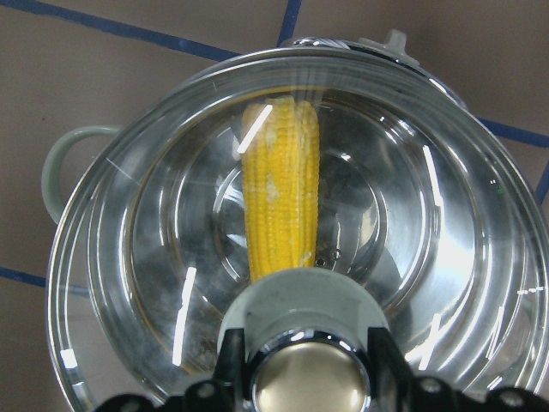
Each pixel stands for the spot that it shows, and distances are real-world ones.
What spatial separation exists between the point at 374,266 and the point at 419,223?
0.158ft

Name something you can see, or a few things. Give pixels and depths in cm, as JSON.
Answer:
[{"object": "lid", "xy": [412, 215], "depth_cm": 28.7}]

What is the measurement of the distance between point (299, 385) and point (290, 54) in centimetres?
14.3

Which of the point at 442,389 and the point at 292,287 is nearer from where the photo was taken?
the point at 442,389

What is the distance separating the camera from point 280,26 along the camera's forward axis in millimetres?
314

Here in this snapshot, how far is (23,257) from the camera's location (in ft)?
1.225

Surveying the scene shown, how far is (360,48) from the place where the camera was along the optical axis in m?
0.192

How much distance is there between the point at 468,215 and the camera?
0.775ft

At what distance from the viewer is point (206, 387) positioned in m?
0.110

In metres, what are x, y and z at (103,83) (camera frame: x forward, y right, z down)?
(0.331, -0.143, -0.102)

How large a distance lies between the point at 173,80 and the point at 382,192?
0.190m

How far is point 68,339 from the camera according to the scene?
0.659ft

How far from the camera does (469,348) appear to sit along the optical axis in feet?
0.766

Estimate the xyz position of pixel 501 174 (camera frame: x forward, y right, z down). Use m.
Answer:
(0.200, 0.113, -0.016)

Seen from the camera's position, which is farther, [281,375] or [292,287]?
[292,287]

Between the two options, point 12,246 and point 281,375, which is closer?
point 281,375

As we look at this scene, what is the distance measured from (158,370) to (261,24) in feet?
0.852

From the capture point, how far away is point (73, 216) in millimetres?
199
